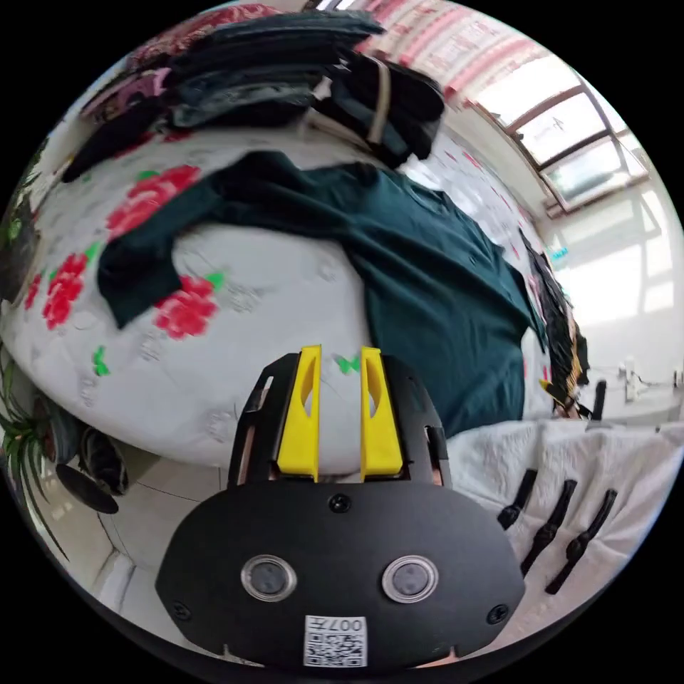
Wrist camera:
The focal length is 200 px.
Input: Using depth, how far is pixel (201, 445) from pixel (495, 421)?
Output: A string stretched from pixel (201, 445) to pixel (495, 421) would measure 61.7 cm.
Input: Is pixel (464, 245) in excess of 70 cm from the lens? Return a boolean.
Output: False
Input: Is it more than 50 cm from the camera to pixel (469, 385)? Return a boolean.
Output: False
Input: Of pixel (495, 421) and pixel (228, 299), which sits deeper in the scene?
Output: For pixel (495, 421) versus pixel (228, 299), the deeper object is pixel (495, 421).
Input: How far back from the lens is pixel (198, 293)?
Output: Pixel (198, 293) appears at a camera distance of 23.6 cm.
Input: Compare the depth of pixel (201, 445) and pixel (310, 194). Which is farther?
Output: Of pixel (201, 445) and pixel (310, 194), the one sitting further away is pixel (310, 194).
